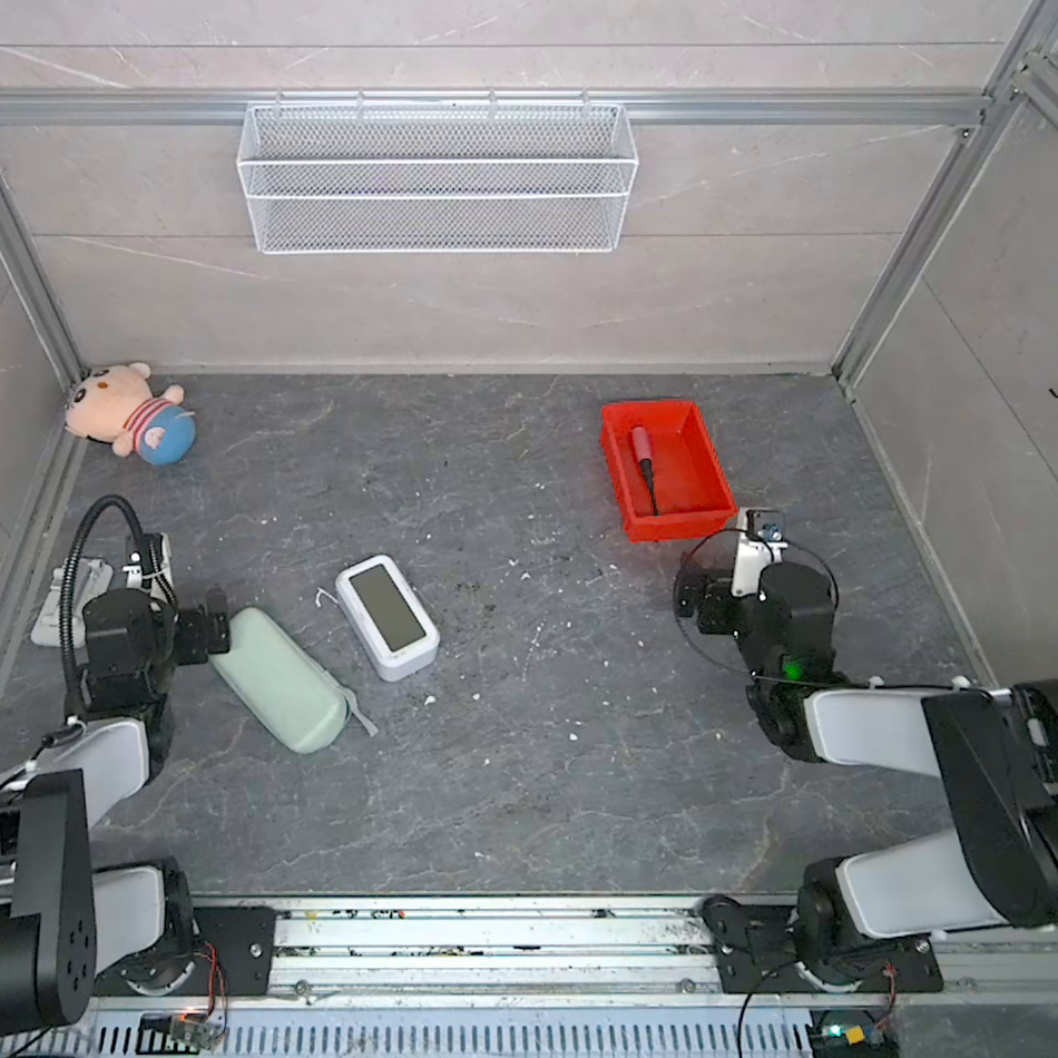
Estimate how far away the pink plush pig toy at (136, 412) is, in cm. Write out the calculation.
Actual size ~ 18.4 cm
Edges: (75, 382), (197, 442)
Apparent size = sqrt((197 - 75)**2 + (442 - 382)**2) = 136 px
Focal length ~ 810 px
Depth = focal length * actual size / apparent size = 810 * 18.4 / 136 = 109.6 cm
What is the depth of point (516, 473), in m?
1.116
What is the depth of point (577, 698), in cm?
91.0
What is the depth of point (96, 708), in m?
0.705
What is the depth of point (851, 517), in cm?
107.0
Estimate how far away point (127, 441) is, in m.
1.077
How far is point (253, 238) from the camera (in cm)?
94.8
